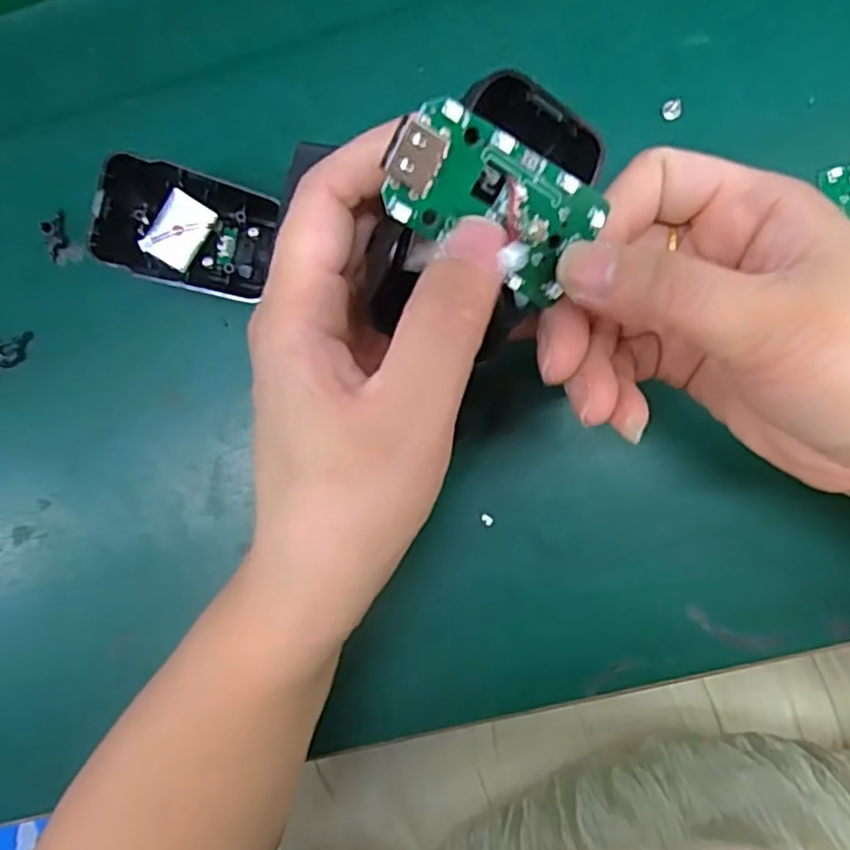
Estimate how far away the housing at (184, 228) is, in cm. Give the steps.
Edge pixels: (92, 205), (272, 250)
Real span ≈ 7.4 cm
Apparent span = √((272 − 92)² + (250 − 205)²) = 186 px
Focal length ≈ 660 px
Distance = focal length × real span ÷ apparent span = 660 × 7.4 ÷ 186 = 26.3 cm
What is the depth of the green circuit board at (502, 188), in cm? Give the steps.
Edge pixels: (402, 119), (593, 240)
Real span ≈ 5.6 cm
Apparent span = √((593 − 402)² + (240 − 119)²) = 226 px
Distance = focal length × real span ÷ apparent span = 660 × 5.6 ÷ 226 = 16.4 cm
